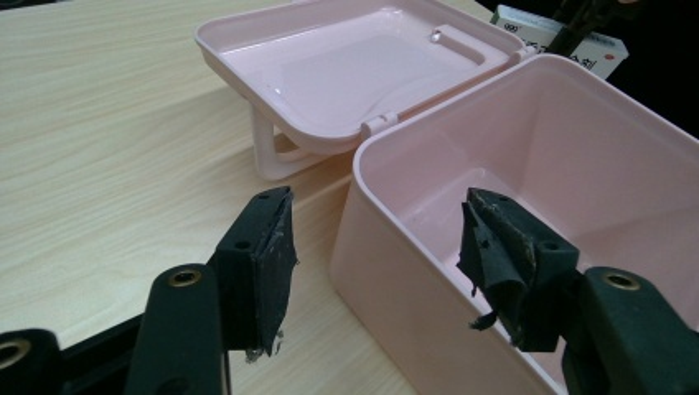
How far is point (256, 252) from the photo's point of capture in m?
0.074

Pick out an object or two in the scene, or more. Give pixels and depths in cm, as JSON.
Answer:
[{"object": "box", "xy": [528, 190], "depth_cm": 33.8}]

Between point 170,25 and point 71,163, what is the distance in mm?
215

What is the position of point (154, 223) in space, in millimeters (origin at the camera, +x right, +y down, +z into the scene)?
(-147, 19, 268)

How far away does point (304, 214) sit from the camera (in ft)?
0.970

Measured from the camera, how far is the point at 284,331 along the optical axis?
0.787 ft

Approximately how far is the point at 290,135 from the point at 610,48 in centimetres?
37.2

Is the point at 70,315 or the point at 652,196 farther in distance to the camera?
the point at 652,196

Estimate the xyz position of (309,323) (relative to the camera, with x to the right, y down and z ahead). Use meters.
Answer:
(-0.028, 0.087, 0.246)

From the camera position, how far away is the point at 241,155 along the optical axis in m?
0.319

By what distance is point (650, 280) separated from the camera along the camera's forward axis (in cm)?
27.2

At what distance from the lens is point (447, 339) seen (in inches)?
6.57

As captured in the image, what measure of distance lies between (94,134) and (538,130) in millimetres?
379

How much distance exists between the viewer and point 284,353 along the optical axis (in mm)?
232

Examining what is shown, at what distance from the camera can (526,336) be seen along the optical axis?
0.078 m

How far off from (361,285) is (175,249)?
14.1cm

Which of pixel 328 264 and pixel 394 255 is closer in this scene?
pixel 394 255

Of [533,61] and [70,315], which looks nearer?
[70,315]
